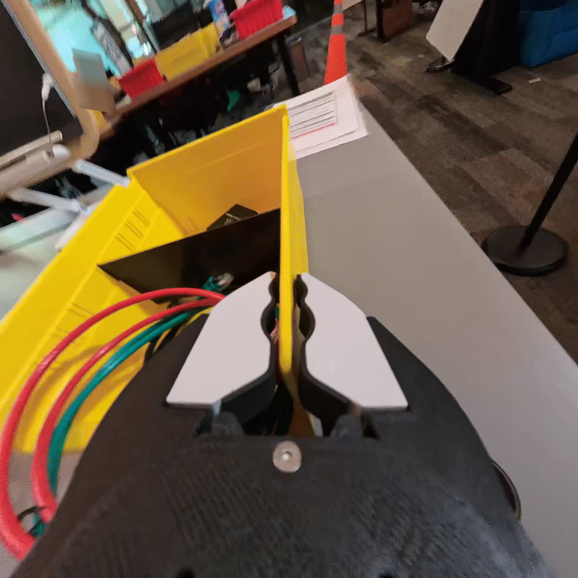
lens-to-spot at 155,35 distance: 80 inches
the spot at 360,285 distance to camera: 8 inches
the spot at 499,283 behind the spot at 490,552 (depth): 5 inches
point-to-point distance the spot at 296,104–the spot at 360,285: 21 inches
the spot at 139,14 camera depth: 161 inches
the spot at 296,104 compared to the spot at 319,291, nearer: The spot at 319,291
est. distance the spot at 319,291 to the spot at 155,35: 121 inches
